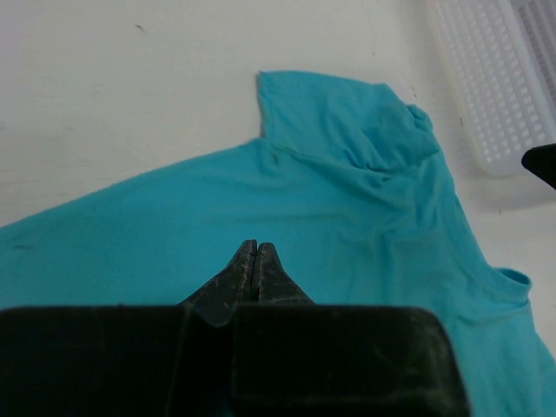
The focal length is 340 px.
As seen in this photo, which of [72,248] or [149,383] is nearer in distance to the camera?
[149,383]

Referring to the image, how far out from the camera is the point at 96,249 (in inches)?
9.66

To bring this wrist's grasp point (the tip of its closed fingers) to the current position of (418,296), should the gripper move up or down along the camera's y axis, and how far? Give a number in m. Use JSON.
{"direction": "down", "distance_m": 0.069}

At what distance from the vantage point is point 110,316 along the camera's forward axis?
0.034 m

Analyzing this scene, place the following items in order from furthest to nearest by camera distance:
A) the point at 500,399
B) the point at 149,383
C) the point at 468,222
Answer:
the point at 468,222, the point at 500,399, the point at 149,383

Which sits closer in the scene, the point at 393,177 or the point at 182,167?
the point at 182,167

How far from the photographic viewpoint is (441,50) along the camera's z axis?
18.08 inches

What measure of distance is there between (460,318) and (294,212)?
21.5cm

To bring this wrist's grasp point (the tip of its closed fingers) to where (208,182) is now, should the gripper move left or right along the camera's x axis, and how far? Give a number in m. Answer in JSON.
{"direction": "left", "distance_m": 0.048}

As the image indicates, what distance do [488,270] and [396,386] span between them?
414 millimetres

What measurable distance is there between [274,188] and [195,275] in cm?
10.4

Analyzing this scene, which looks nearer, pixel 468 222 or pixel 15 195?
pixel 15 195

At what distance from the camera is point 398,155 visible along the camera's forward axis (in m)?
0.348

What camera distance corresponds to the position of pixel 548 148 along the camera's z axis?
0.233 metres

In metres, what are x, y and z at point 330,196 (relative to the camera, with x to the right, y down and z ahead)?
(0.057, -0.014, 0.330)

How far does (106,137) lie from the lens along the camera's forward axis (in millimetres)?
267

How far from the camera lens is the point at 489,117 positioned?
0.399 m

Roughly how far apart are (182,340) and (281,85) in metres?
0.334

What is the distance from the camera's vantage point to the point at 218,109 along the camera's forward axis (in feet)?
1.018

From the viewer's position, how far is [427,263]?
358mm

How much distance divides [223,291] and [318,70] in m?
0.332

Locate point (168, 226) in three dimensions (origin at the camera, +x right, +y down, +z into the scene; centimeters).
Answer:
(-8.1, 1.1, 26.9)

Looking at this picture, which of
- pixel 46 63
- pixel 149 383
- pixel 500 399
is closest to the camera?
pixel 149 383

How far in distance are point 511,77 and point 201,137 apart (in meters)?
0.333

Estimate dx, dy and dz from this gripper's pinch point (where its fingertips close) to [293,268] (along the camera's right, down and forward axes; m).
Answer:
(0.024, 0.033, 0.151)

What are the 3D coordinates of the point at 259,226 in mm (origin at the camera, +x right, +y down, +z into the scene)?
(-11, 13, 298)

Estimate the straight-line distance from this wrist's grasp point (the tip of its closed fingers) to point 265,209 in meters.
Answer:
0.155
